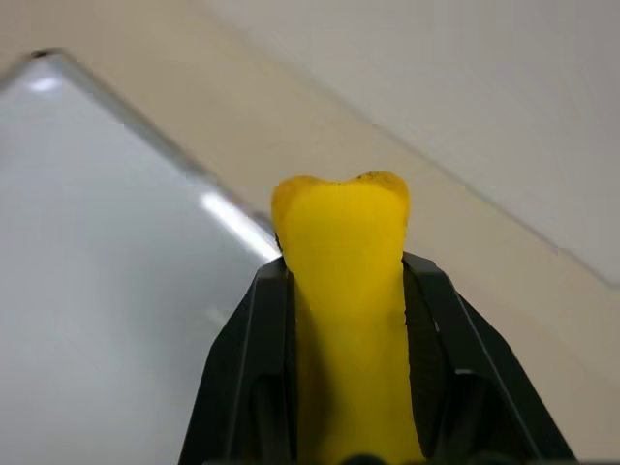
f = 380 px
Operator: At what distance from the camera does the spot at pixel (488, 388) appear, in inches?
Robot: 2.4
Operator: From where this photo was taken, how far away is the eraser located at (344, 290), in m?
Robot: 0.080
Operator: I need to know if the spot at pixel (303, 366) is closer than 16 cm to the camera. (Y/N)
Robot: Y
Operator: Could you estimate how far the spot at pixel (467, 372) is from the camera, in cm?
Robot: 6.2
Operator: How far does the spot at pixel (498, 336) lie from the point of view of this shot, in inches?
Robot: 2.6
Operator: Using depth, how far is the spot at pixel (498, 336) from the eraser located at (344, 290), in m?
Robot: 0.030
